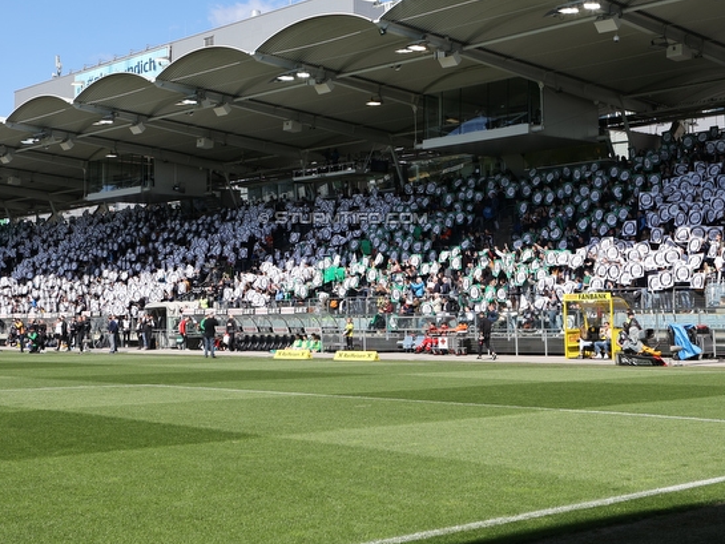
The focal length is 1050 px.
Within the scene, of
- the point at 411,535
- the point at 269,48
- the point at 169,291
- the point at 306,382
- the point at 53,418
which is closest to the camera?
the point at 411,535

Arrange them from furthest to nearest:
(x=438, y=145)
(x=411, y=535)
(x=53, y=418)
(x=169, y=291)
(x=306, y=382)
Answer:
(x=169, y=291), (x=438, y=145), (x=306, y=382), (x=53, y=418), (x=411, y=535)

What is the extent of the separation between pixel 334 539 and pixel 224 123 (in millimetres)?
42949

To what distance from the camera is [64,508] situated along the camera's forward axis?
7754 millimetres

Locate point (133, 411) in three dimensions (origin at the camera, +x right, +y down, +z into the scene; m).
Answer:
(-3.28, 2.00, 15.17)

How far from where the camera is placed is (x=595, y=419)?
1343 cm

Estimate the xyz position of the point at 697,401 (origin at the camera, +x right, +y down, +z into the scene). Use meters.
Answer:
(4.99, 1.91, 15.91)

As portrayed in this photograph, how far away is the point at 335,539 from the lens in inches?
264

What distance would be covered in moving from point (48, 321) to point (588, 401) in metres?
39.0

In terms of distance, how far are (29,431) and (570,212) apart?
30376 millimetres

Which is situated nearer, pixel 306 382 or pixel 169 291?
pixel 306 382

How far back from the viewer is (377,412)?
14.7 meters

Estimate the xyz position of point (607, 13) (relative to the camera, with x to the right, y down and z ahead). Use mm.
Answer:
(7031, -7414, 30049)

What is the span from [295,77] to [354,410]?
24659 mm

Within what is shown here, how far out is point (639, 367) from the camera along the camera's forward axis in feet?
86.8

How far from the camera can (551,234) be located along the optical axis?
130 feet

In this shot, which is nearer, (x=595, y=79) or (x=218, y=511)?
(x=218, y=511)

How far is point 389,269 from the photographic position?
141ft

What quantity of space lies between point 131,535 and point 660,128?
137 feet

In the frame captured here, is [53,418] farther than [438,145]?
No

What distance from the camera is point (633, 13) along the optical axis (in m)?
30.6

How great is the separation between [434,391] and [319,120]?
97.1ft

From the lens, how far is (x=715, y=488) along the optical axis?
27.2ft
